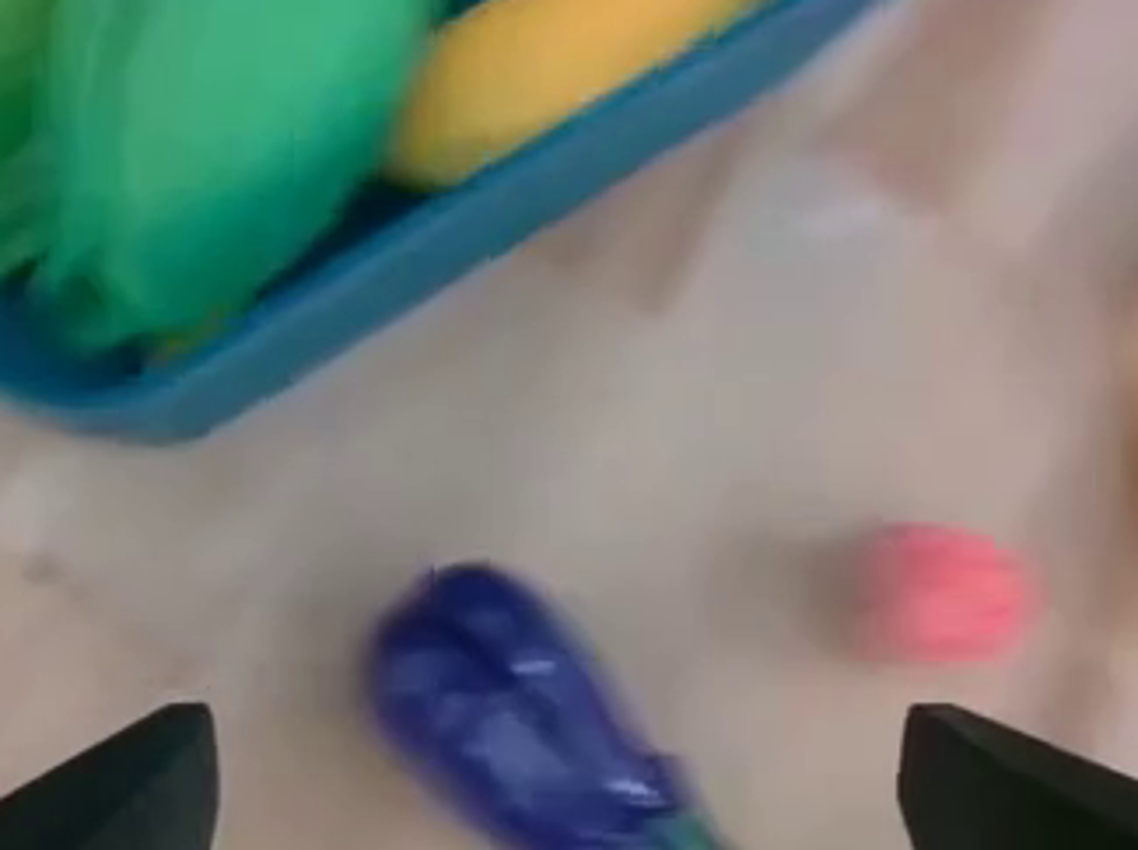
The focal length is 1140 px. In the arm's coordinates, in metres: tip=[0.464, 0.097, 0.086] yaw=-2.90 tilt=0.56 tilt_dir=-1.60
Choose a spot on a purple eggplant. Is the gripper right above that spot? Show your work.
Purple eggplant: at (533, 757)
Spot straight below the gripper: (487, 755)
Offset right in the picture ≈ 0.007 m
Offset up in the picture ≈ -0.001 m
Picture right, in the arm's axes = (cos(yaw), sin(yaw)) = (cos(-2.90), sin(-2.90)) = (-0.971, -0.239)
Picture up, in the arm's axes = (-sin(yaw), cos(yaw)) = (0.239, -0.971)
Move = offset right × picture right + offset up × picture up = 0.007 × (-0.971, -0.239) + (-0.001) × (0.239, -0.971) = (-0.007, -0.001) m
Target = tip + move = (0.464, 0.097) + (-0.007, -0.001) = (0.457, 0.096) m
Distance to move = √((-0.007)² + (-0.001)²) = 0.007 m
Lined up (within 0.02 m)? 0.007 < 0.02, so yes
